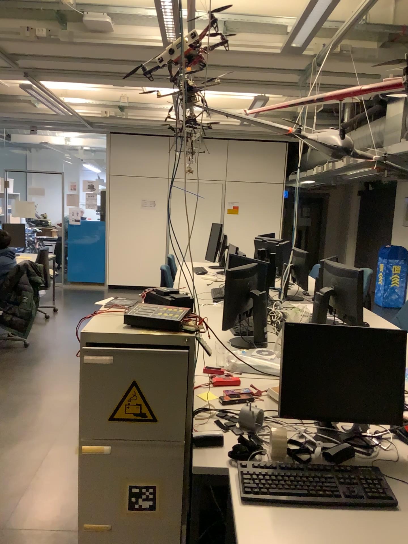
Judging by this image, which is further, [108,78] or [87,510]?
[108,78]

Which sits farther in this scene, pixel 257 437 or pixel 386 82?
pixel 386 82

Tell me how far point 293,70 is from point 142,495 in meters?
3.61

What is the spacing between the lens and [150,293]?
2023 millimetres

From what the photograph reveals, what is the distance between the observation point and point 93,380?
1.58 meters

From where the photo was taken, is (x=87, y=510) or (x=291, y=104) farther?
(x=291, y=104)

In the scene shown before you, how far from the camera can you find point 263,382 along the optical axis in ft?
7.09

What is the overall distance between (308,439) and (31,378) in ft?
9.80

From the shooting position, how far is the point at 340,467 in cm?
143

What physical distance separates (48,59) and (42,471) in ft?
11.2

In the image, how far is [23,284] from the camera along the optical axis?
4691mm

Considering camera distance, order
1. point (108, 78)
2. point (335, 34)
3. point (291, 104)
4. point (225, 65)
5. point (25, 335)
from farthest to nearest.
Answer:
point (25, 335) → point (108, 78) → point (225, 65) → point (335, 34) → point (291, 104)

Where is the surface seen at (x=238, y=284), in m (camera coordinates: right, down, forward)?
(0.21, 0.11, 2.72)

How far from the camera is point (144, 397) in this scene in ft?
5.21

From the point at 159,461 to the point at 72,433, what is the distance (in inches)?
64.8

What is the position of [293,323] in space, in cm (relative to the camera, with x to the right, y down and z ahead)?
(36, 23, 181)

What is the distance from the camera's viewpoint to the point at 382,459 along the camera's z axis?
155cm

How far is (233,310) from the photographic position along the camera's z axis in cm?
274

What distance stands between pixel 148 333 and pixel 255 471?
0.58 metres

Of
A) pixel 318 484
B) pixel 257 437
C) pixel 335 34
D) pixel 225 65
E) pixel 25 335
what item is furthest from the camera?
pixel 25 335

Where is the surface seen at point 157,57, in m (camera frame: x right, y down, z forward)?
(-0.39, -1.77, 3.83)

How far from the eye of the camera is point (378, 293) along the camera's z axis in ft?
13.1

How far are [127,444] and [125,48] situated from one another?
3.33 metres
